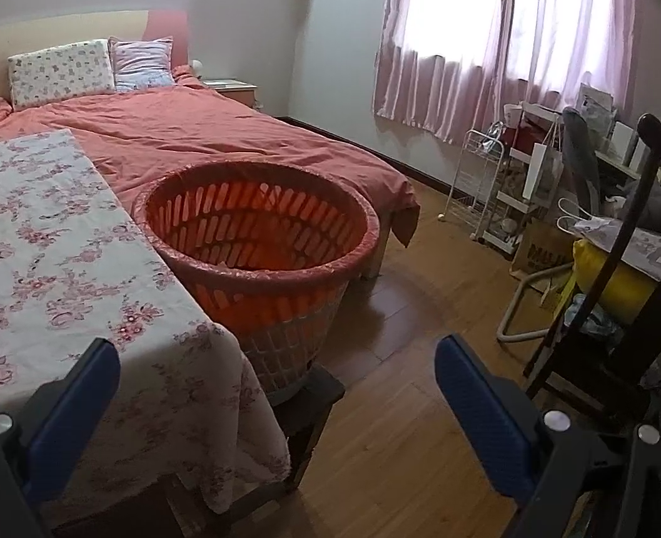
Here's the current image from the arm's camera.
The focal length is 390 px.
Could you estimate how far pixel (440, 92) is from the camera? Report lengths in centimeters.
Approx. 230.0 cm
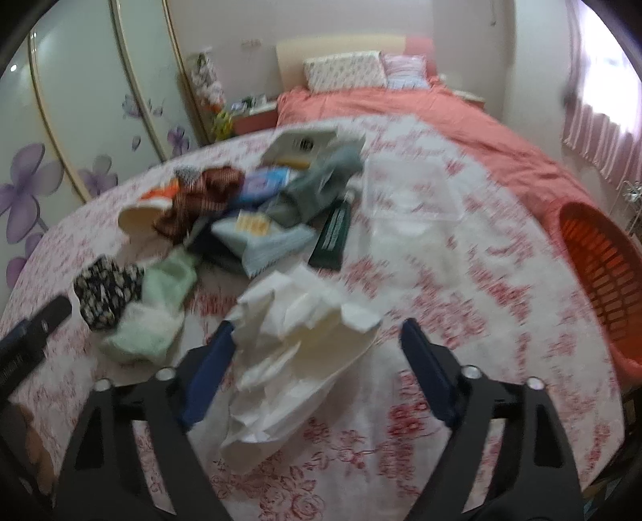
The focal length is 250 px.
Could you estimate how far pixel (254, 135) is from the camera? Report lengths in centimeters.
Approx. 41.1 cm
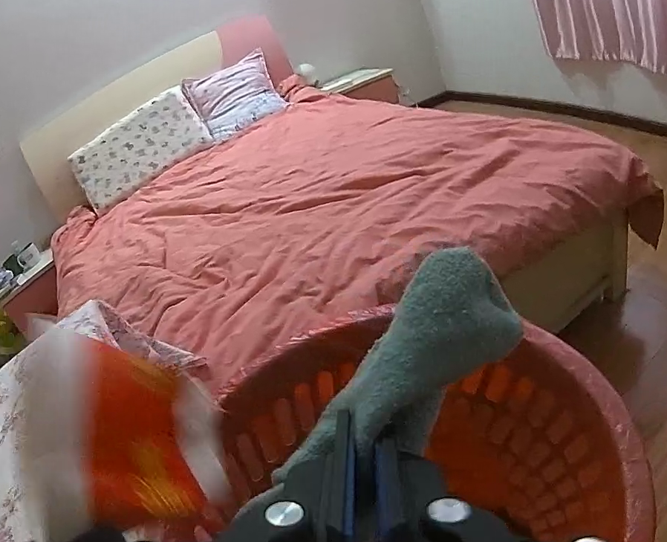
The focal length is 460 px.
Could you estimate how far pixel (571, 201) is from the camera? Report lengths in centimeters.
Approx. 82.5 cm
